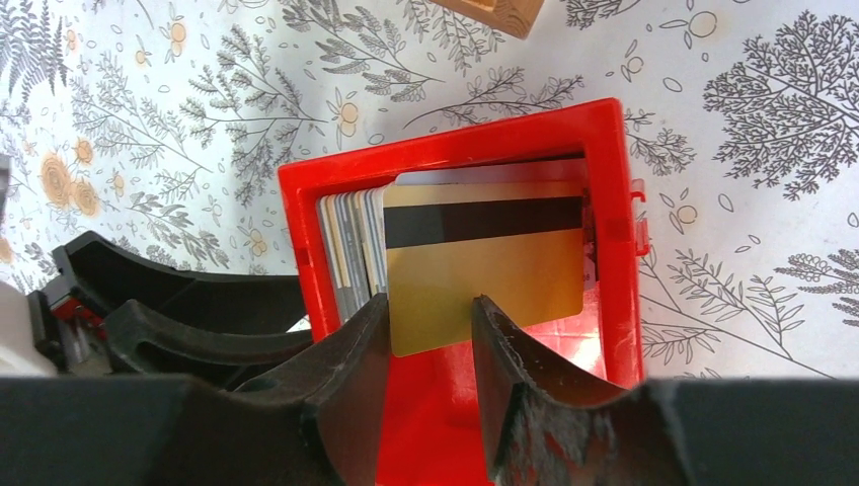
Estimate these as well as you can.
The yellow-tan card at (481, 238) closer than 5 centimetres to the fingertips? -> Yes.
